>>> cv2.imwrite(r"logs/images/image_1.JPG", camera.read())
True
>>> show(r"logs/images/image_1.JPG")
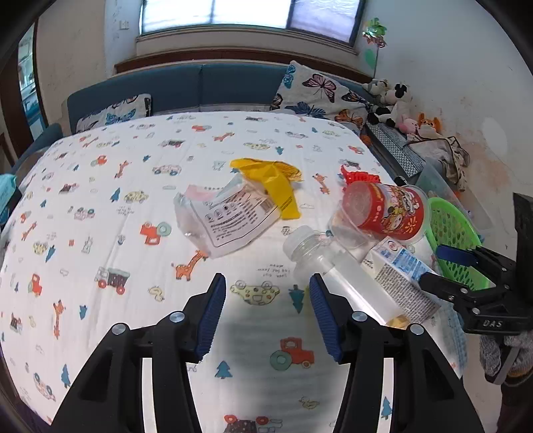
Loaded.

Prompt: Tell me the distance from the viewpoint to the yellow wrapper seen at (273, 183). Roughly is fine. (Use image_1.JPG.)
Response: 23 cm

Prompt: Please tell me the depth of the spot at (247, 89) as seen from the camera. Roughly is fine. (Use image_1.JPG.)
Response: 99 cm

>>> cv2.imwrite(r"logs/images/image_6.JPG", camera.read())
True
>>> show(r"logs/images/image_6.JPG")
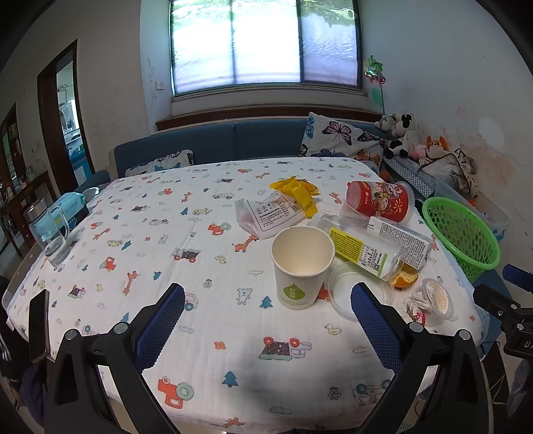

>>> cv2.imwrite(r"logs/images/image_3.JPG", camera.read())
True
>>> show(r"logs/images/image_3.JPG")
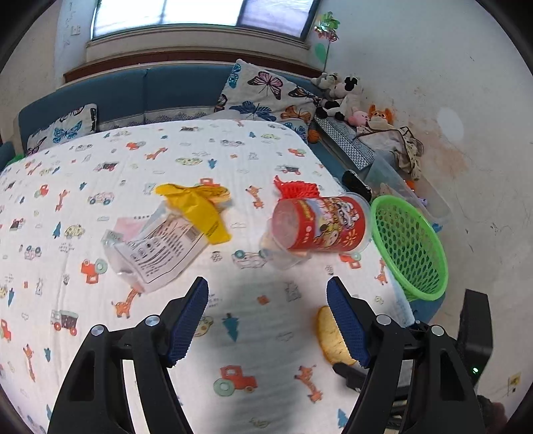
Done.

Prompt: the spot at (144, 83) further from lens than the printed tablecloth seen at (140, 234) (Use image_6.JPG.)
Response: yes

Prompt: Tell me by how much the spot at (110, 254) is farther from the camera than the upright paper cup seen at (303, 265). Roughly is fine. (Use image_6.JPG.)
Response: 8 cm

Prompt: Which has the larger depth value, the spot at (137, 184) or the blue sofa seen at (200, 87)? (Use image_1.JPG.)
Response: the blue sofa seen at (200, 87)

